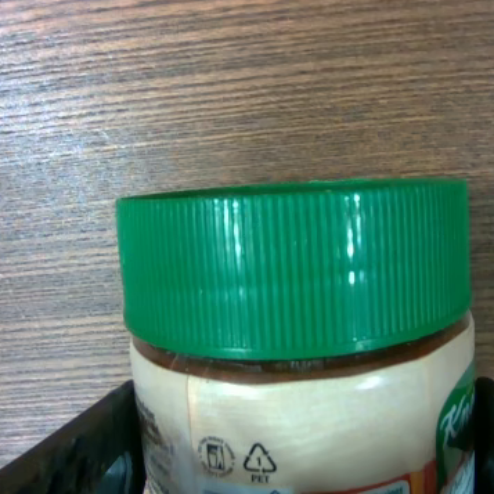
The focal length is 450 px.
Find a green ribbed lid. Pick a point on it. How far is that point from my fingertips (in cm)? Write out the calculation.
Where the fingertips would meet: at (308, 405), depth ≈ 9.5 cm
Green ribbed lid: at (309, 270), depth ≈ 6.2 cm
Ahead = object depth - fingertip depth = 6.2 - 9.5 = -3.3 cm
Right of the fingertips ≈ 0.0 cm
Down from the fingertips ≈ -3.0 cm
Distance = sqrt(ahead^2 + right^2 + down^2) = sqrt((-3.3)^2 + 0.0^2 + (-3.0)^2) = 4.5 cm
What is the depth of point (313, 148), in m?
0.12
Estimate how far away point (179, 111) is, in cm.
12.2
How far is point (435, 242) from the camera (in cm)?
7.0
